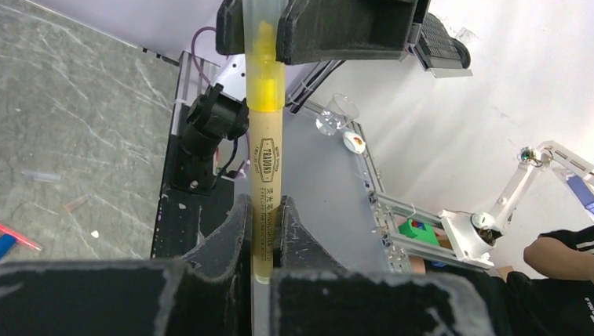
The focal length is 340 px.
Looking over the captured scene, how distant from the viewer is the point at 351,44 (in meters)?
0.124

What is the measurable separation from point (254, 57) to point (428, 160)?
5.458 feet

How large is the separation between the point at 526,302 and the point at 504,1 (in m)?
0.883

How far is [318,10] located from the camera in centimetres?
9.3

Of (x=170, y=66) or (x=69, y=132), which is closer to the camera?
(x=69, y=132)

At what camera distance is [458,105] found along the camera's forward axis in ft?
4.481

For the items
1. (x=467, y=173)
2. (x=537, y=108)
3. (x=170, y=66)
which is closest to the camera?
(x=170, y=66)

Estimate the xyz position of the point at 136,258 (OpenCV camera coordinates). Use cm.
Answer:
(-21.2, 11.9, 44.0)

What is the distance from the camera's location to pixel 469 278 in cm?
95.9

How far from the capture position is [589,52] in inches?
48.84

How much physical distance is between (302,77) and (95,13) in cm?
47.6

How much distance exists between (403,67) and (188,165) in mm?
846

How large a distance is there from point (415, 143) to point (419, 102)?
0.252 meters

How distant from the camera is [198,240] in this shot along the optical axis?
504 millimetres

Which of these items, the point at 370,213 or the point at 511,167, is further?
the point at 511,167

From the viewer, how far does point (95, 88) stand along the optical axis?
56.0cm

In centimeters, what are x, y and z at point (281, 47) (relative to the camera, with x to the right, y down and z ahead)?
(-0.4, -3.1, 8.8)

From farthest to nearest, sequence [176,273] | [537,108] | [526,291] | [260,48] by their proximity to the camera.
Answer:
[537,108] > [526,291] > [260,48] > [176,273]

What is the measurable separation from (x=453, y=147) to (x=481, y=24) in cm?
64.7

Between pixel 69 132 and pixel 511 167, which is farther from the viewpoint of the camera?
pixel 511 167

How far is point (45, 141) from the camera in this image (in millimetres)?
455

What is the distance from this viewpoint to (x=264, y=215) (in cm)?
11.4

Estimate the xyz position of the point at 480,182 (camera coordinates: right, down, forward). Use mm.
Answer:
(1003, 77, 1882)
